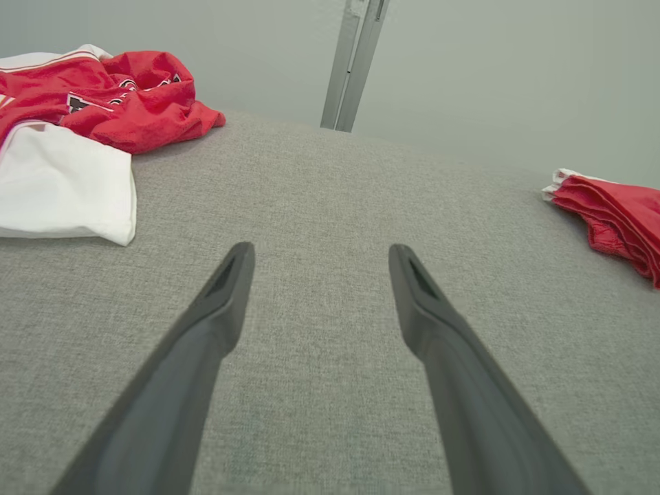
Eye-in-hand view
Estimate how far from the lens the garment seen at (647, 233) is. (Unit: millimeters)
294mm.
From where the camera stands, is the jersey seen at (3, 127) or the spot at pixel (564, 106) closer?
The jersey seen at (3, 127).
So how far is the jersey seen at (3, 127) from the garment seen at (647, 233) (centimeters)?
51.4cm.
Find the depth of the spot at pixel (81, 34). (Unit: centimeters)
59.1cm.
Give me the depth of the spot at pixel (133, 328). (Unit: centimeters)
16.7cm.
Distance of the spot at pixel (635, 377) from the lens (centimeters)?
22.2cm.
